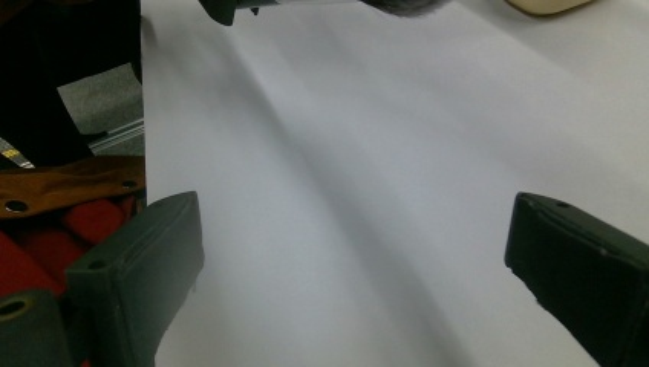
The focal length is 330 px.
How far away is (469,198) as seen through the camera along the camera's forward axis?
17.4 cm

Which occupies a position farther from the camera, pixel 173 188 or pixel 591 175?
pixel 173 188

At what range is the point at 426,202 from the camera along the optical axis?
176 millimetres

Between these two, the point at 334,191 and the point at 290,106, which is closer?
the point at 334,191

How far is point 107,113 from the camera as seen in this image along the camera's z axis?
1444 mm

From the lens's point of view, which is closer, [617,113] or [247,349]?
[247,349]

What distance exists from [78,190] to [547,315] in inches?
14.82

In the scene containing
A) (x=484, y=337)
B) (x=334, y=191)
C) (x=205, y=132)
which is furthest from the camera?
(x=205, y=132)

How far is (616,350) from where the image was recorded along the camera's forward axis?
63 millimetres

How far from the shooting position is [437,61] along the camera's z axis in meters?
0.239

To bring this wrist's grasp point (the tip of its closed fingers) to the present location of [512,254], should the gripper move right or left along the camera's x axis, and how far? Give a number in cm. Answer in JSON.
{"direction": "right", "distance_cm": 4.3}

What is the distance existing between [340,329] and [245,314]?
4.5 cm

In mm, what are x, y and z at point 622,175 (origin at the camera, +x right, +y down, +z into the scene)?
(152, -4, 168)

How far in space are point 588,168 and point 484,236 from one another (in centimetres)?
7.0

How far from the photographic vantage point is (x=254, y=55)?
0.278 m

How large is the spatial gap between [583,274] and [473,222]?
9.9cm

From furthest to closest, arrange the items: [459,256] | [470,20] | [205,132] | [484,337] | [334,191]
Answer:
[470,20] → [205,132] → [334,191] → [459,256] → [484,337]

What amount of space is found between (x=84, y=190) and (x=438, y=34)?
0.350 meters

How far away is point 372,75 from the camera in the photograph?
241 millimetres

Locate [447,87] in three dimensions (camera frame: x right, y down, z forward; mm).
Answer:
(83, -64, 222)

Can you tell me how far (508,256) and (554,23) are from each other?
23.7 cm

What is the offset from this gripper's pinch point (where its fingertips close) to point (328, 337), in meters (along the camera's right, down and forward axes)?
(-0.007, 0.061, 0.033)

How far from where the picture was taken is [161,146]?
0.231 m

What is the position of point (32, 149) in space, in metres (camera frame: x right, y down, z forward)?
(-0.351, -0.041, 0.398)

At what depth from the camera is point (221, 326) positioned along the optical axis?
15.4 centimetres

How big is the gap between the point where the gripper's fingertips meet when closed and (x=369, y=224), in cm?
6.5

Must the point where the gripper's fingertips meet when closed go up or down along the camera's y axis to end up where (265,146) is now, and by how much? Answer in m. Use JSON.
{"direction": "up", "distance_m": 0.031}
